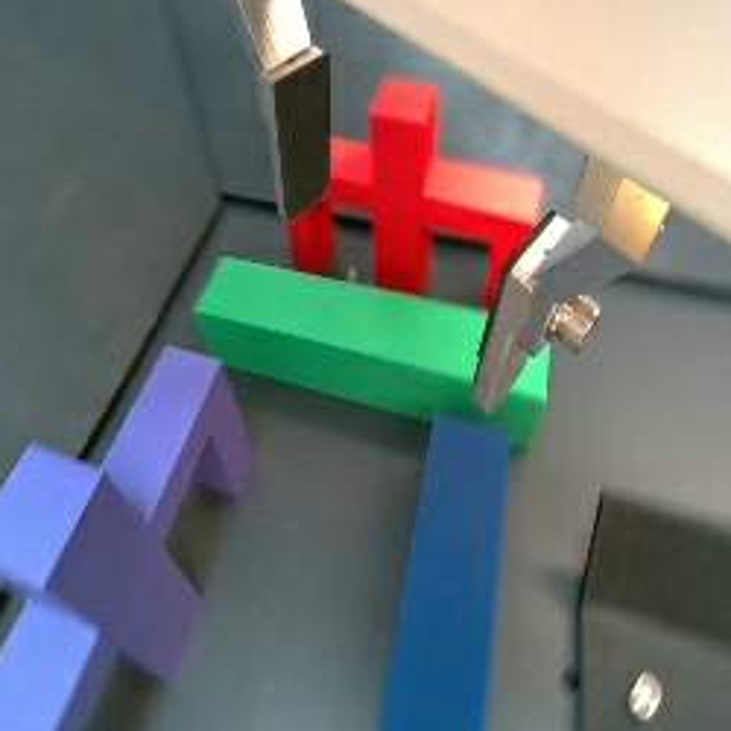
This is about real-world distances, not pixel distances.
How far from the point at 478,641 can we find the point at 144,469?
14.2 cm

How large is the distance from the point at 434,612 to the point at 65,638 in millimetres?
134

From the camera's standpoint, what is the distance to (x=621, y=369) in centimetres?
27.8

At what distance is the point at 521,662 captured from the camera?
0.673ft

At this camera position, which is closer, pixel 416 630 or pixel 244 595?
pixel 416 630

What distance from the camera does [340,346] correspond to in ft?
0.819

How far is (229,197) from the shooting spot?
1.240 feet

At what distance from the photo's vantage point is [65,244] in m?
0.275

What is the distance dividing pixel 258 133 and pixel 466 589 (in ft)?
0.971

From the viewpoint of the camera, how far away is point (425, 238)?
0.287 m

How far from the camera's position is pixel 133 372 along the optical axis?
295 mm

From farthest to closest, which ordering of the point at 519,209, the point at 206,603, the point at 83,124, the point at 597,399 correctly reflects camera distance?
the point at 83,124, the point at 597,399, the point at 519,209, the point at 206,603

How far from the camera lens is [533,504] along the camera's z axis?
0.240 meters

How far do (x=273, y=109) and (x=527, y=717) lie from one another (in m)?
0.208

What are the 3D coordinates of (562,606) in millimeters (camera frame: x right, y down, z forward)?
(93, 86, 216)

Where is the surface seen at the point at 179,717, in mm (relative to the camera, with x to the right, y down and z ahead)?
(-83, 118, 201)

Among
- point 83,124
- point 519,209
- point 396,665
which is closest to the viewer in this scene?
point 396,665

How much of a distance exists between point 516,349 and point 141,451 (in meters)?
0.151

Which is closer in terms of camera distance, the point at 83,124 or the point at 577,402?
the point at 577,402

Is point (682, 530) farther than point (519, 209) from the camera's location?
No

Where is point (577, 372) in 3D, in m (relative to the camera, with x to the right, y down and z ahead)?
(0.129, 0.003, 0.278)

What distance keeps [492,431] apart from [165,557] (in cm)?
15.2

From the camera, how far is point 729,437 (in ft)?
0.830
